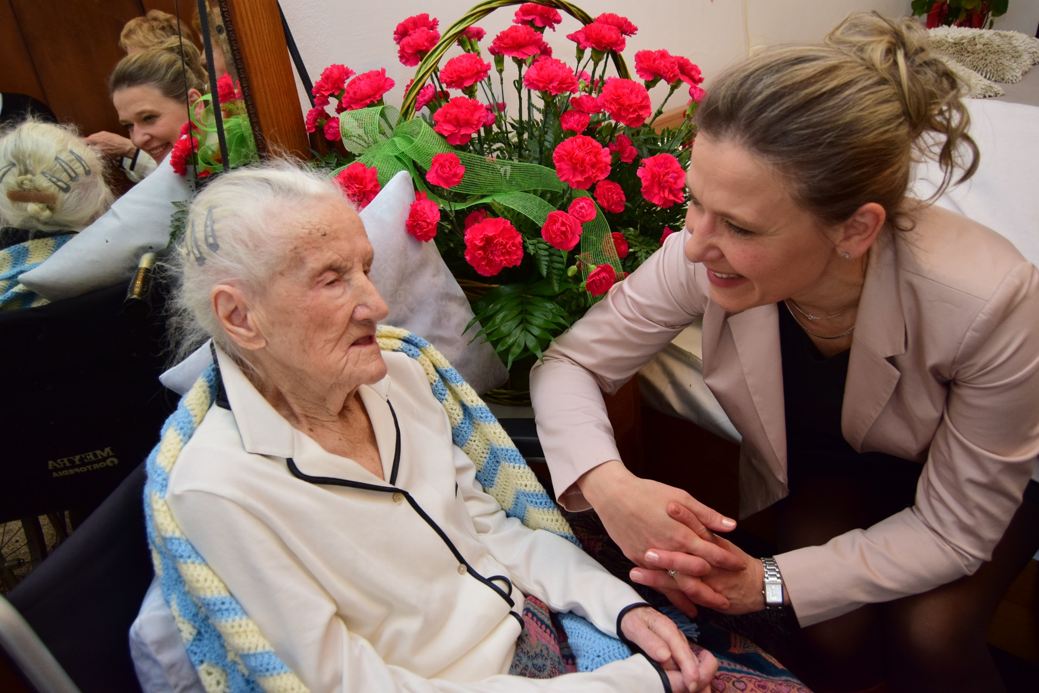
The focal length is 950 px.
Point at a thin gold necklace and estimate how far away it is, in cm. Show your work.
Location: (813, 332)
Endpoints: (782, 303), (849, 334)
Apparent size = √((849 - 782)² + (334 - 303)²) = 74 px
True size ≈ 8.1 cm
Depth = focal length · true size / apparent size = 950 · 8.1 / 74 = 104.0 cm
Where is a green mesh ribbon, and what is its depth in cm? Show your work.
Location: (477, 179)
Endpoints: (340, 118), (616, 249)
Apparent size = √((616 - 340)² + (249 - 118)²) = 306 px
True size ≈ 36.9 cm
Depth = focal length · true size / apparent size = 950 · 36.9 / 306 = 114.6 cm
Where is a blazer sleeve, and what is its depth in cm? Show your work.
Location: (609, 361)
Endpoints: (553, 485), (688, 232)
Apparent size = √((688 - 553)² + (485 - 232)²) = 287 px
True size ≈ 33.5 cm
Depth = focal length · true size / apparent size = 950 · 33.5 / 287 = 110.9 cm
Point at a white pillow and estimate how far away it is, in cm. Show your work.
Location: (403, 296)
Endpoints: (160, 377), (459, 287)
Apparent size = √((459 - 160)² + (377 - 287)²) = 312 px
True size ≈ 37.1 cm
Depth = focal length · true size / apparent size = 950 · 37.1 / 312 = 113.0 cm
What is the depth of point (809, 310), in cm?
105.8
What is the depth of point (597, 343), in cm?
111.8
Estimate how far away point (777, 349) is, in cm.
106.3
